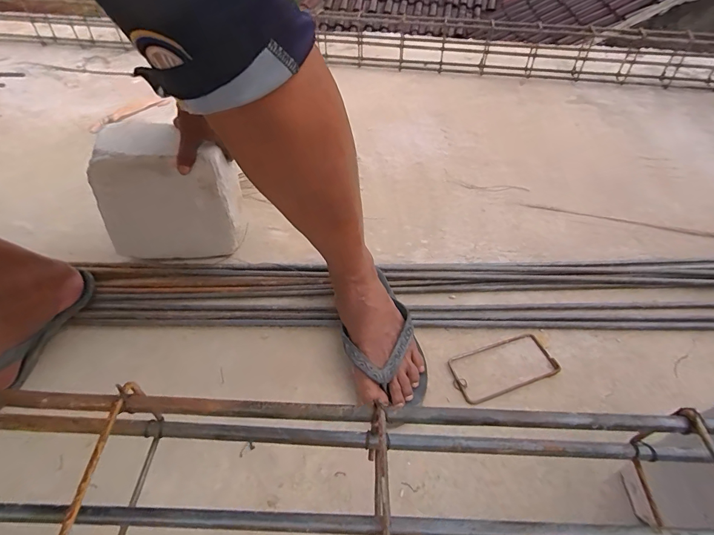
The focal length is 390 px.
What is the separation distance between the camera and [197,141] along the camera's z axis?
558 millimetres

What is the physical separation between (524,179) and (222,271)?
2.346ft

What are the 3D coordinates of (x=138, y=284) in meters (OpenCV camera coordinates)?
(-0.369, 0.028, 0.666)

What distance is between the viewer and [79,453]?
49.3 cm

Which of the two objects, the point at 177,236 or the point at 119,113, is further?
the point at 119,113

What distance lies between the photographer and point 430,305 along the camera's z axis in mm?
650

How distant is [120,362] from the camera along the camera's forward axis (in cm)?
57.9

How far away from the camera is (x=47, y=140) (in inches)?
39.98

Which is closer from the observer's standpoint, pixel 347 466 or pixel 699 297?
pixel 347 466

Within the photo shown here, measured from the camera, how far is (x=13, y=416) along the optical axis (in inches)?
11.82

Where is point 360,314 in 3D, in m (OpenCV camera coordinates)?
(0.005, 0.062, 0.524)

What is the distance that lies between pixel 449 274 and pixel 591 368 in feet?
0.84

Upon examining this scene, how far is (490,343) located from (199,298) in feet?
1.55

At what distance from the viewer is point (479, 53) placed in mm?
1404

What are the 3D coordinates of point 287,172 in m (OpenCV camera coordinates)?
(-0.065, -0.089, 0.369)

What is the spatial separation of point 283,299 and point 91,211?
554mm

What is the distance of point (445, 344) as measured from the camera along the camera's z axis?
60.1 centimetres

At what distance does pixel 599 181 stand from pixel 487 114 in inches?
17.90

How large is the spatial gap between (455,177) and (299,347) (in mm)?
577

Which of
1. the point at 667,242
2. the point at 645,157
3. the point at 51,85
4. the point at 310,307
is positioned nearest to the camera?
the point at 310,307

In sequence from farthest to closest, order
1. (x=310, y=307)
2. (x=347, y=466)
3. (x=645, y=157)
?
(x=645, y=157), (x=310, y=307), (x=347, y=466)

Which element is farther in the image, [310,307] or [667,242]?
[667,242]

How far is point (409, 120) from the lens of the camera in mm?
1175
